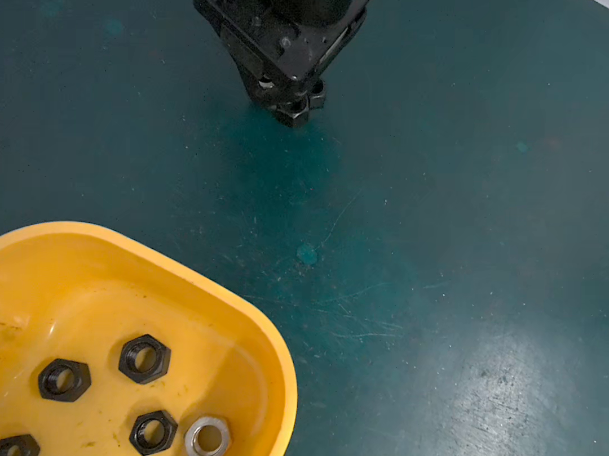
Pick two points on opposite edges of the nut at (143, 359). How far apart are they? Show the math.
Real size: about 2.8 cm
Endpoints: (123, 345), (165, 374)
Size in pixels = sqrt((165 - 123)^2 + (374 - 345)^2) = 51 px
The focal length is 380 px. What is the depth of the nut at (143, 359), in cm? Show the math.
Depth = focal length * real size / size in pixels = 380 * 2.8 / 51 = 20.9 cm
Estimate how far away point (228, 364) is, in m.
0.234
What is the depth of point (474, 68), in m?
0.335
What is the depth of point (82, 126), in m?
0.256
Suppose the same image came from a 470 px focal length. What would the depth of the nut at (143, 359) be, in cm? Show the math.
Depth = focal length * real size / size in pixels = 470 * 2.8 / 51 = 25.8 cm
